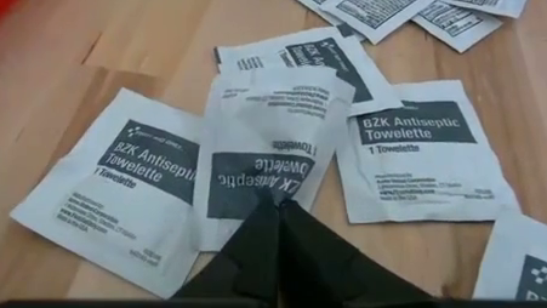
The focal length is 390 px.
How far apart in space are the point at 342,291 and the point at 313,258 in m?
0.01

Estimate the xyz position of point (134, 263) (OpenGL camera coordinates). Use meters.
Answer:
(-0.038, -0.030, -0.103)

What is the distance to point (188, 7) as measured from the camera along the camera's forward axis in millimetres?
174

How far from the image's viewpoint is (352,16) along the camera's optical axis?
0.551 ft

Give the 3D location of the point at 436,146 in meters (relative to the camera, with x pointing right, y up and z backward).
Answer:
(0.052, 0.003, -0.129)

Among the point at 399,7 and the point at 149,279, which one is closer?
the point at 149,279

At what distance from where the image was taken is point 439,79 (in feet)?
0.49

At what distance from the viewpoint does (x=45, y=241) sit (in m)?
0.11

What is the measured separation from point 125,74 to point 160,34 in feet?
0.09

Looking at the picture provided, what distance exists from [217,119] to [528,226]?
0.313 feet

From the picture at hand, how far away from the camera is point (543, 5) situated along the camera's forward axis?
18.1cm

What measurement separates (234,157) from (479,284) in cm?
7.3

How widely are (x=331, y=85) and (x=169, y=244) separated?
0.07 m

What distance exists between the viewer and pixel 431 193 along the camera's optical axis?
119 mm

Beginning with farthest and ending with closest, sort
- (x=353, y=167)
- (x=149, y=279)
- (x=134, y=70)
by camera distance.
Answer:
1. (x=134, y=70)
2. (x=353, y=167)
3. (x=149, y=279)

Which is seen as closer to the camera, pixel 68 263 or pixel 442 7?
pixel 68 263

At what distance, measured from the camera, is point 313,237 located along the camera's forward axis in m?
0.08

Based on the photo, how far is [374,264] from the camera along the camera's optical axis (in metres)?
0.07

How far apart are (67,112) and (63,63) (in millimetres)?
28

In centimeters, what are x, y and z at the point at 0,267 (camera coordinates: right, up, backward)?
(-7.5, -3.1, -10.2)

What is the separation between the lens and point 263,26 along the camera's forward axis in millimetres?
167

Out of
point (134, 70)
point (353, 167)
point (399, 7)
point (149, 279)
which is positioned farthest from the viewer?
point (399, 7)
